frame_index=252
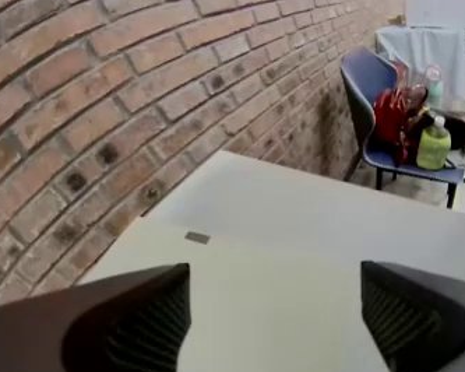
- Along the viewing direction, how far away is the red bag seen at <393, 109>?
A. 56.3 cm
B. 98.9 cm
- A
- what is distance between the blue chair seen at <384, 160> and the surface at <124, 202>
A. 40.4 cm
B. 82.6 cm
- B
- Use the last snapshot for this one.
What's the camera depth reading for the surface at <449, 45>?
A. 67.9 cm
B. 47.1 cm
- A
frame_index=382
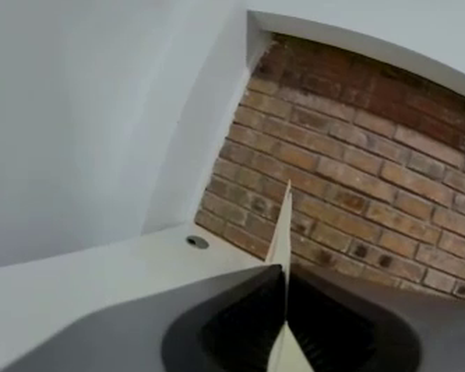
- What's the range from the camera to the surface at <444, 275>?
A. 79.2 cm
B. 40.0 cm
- B
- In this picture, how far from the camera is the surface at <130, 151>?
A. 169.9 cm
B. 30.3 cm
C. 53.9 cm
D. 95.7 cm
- C
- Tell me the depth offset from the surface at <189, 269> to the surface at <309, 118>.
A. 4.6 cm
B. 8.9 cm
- B
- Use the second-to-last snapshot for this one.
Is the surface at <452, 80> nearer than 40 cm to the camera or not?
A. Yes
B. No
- B
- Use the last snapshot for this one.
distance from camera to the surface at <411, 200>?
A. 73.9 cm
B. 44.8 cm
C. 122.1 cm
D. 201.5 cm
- B
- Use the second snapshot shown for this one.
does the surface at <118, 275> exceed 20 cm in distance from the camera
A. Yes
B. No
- A
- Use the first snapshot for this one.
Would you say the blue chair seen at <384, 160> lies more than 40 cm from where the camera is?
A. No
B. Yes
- B
